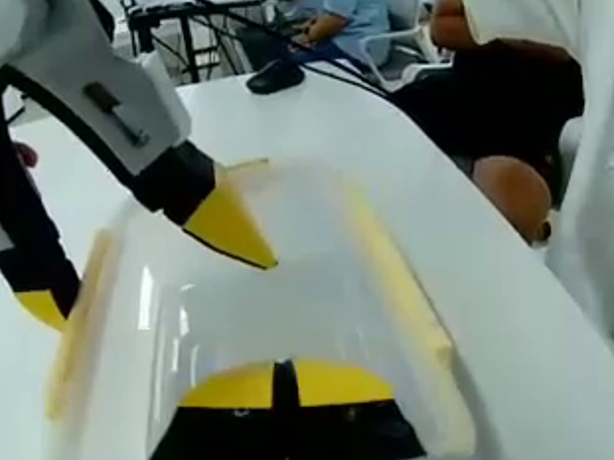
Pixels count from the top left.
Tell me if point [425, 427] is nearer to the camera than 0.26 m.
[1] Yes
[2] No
1
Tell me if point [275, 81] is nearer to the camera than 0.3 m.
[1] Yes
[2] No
2
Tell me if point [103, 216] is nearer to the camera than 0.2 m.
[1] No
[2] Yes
1
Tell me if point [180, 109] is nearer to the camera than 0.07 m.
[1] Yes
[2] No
2
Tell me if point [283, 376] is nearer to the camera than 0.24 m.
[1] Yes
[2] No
1
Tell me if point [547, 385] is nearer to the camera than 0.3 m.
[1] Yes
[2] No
1
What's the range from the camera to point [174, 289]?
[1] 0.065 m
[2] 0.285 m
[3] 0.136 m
2
